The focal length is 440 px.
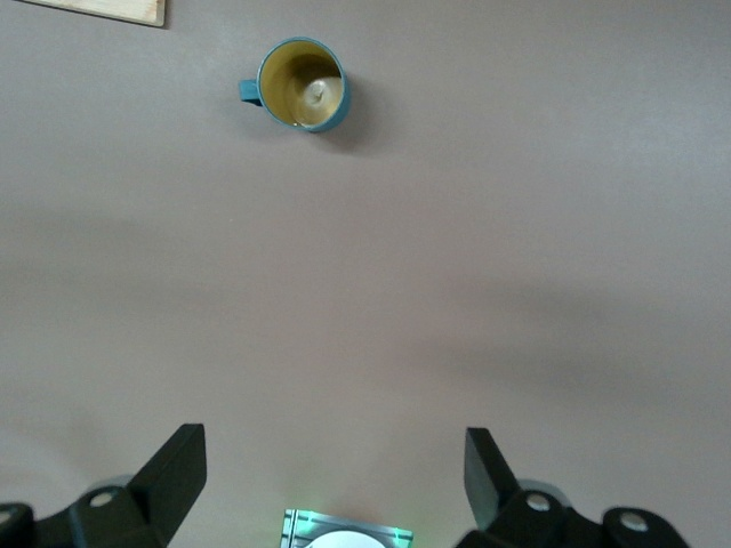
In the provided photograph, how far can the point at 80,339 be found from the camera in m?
0.603

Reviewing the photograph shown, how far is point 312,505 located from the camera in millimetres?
647

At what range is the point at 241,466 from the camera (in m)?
0.638

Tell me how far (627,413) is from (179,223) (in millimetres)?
625

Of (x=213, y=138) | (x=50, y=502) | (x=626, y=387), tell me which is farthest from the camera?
(x=50, y=502)

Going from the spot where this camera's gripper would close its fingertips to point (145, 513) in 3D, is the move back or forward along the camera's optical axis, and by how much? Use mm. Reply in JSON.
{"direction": "back", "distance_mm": 51}

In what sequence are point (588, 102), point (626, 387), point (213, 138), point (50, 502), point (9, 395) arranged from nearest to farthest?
1. point (588, 102)
2. point (213, 138)
3. point (626, 387)
4. point (9, 395)
5. point (50, 502)

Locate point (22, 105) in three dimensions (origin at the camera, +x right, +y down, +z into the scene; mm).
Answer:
(-416, -205, 527)

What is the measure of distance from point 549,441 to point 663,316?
21.5 cm

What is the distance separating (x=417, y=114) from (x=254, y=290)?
293 millimetres

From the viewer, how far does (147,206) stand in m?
0.548

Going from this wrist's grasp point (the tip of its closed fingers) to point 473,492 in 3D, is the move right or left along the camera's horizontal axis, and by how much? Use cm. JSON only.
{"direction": "right", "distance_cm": 4.3}

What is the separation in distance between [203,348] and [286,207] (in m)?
0.226

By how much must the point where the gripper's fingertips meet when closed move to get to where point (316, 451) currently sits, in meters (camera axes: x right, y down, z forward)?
(-0.062, 0.188, 0.458)

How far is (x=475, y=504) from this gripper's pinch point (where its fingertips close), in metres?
0.054

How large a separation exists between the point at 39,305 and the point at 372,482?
52.1 cm

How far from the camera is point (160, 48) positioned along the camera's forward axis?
0.500 meters

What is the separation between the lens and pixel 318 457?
624mm

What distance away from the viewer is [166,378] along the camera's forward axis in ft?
1.997

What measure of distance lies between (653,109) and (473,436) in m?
0.498

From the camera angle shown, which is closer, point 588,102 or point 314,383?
point 588,102

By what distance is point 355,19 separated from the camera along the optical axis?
0.478 metres

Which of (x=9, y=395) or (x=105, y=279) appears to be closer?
(x=105, y=279)

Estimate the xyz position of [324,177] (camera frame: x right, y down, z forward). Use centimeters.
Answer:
(-5.1, -11.6, 52.4)

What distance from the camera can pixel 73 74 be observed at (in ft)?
1.684

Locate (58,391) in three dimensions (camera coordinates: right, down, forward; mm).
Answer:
(-443, 165, 626)

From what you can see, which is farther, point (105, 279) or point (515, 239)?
point (105, 279)
